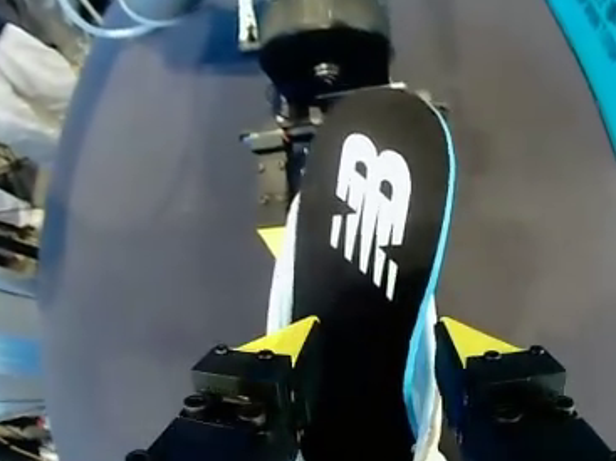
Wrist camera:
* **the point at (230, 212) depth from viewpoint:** 29.3cm.
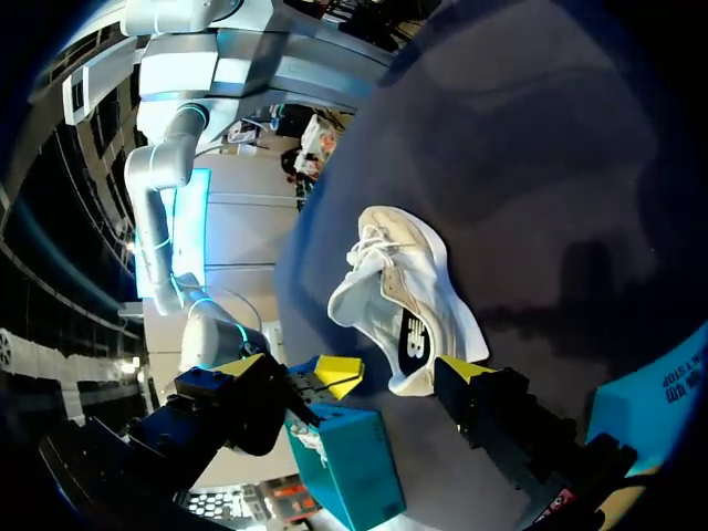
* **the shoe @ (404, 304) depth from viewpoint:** 23.6cm.
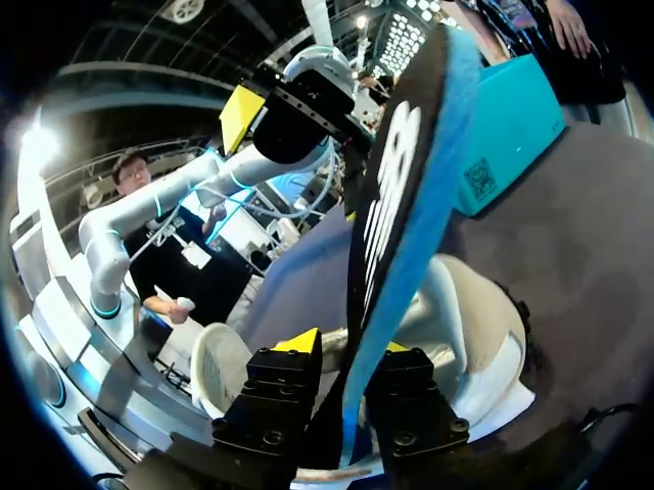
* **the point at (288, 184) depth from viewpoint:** 295.3cm.
